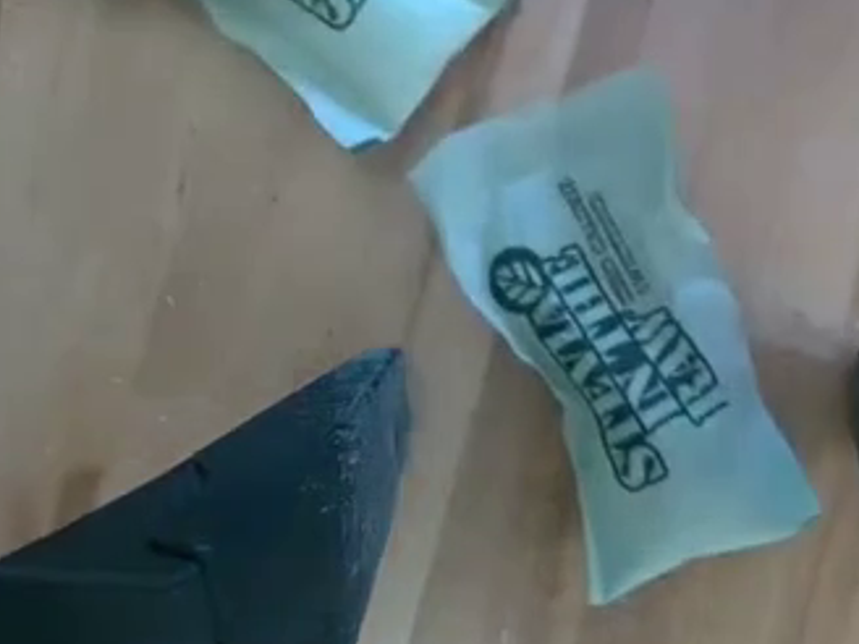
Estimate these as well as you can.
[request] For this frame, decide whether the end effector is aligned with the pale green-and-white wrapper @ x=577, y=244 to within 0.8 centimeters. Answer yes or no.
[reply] No.
